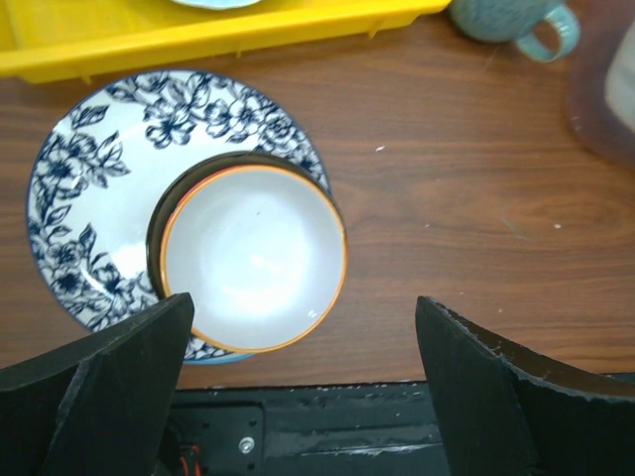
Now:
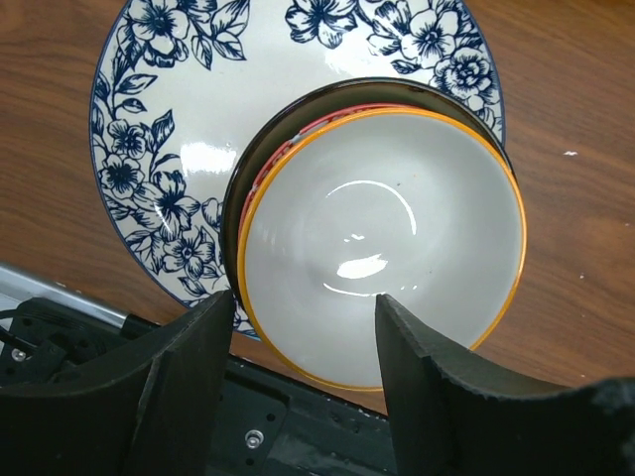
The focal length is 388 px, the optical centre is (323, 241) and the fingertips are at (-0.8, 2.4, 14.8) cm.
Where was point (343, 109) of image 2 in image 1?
[198, 182]
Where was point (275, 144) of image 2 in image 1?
[164, 219]
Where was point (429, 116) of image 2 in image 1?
[249, 169]
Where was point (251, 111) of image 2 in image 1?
[146, 203]
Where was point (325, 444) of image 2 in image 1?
[305, 427]
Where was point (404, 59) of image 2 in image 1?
[236, 134]
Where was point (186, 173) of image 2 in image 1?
[115, 262]
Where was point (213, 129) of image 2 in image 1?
[124, 225]
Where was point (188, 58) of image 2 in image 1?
[89, 185]
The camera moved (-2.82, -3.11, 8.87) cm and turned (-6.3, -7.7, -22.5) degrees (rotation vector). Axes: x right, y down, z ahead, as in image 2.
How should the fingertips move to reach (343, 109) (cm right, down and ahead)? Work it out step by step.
Same point in image 1: (198, 182)
Lens distortion: small
With the camera's turn undone = (198, 182) rotated by (6.3, 7.7, 22.5) degrees = (289, 107)
Disparity in x = 289 - 343 = -54 px
Pixels from centre = 289 - 323 = -34 px
Depth = (focal length * move right - pixels from centre * move ahead) / disparity = (388 * (-2.82) - (-34) * 8.87) / (-54) = (-1094.16 - (-301.58)) / (-54) = -792.58 / (-54) = 14.7 cm
Right of the camera = (x - centre x) * depth / focal length = (343 - 323) * 14.7 / 388 = 0.8 cm
Down from the camera = (y - centre y) * depth / focal length = (109 - 241) * 14.7 / 388 = -5.0 cm
From the fingertips = (right, down, depth) - fingertips = (0.8, -5.0, 14.7) - (-0.8, 2.4, 14.8) = (1.6, -7.4, -0.1) cm
If I closed now, would that point be between the fingertips? no
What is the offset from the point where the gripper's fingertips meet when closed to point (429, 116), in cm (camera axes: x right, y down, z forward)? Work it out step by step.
Same point in image 1: (249, 169)
Lens distortion: small
With the camera's turn undone = (249, 169) rotated by (6.3, 7.7, 22.5) degrees = (341, 113)
Disparity in x = 341 - 429 = -88 px
Pixels from centre = 341 - 323 = 18 px
Depth = (focal length * move right - pixels from centre * move ahead) / disparity = (388 * (-2.82) - 18 * 8.87) / (-88) = (-1094.16 - 159.66) / (-88) = -1253.82 / (-88) = 14.2 cm
Right of the camera = (x - centre x) * depth / focal length = (429 - 323) * 14.2 / 388 = 3.9 cm
Down from the camera = (y - centre y) * depth / focal length = (116 - 241) * 14.2 / 388 = -4.6 cm
From the fingertips = (right, down, depth) - fingertips = (3.9, -4.6, 14.2) - (-0.8, 2.4, 14.8) = (4.7, -7.0, -0.6) cm
If I closed now, would that point be between the fingertips? no
